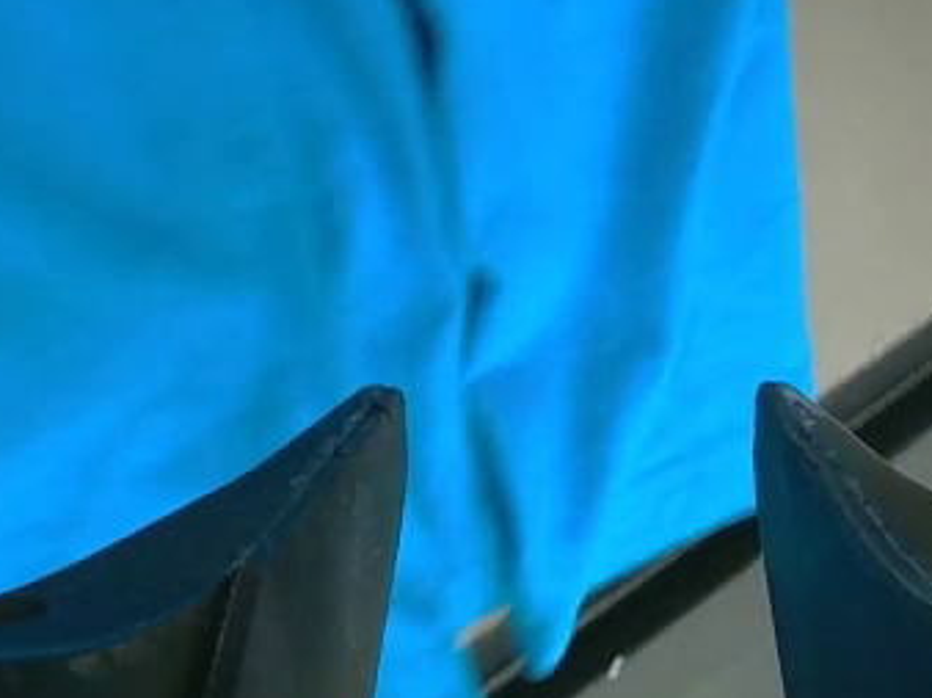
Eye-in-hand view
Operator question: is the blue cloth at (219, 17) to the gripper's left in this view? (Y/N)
Y
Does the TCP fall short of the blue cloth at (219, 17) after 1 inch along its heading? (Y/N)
Y
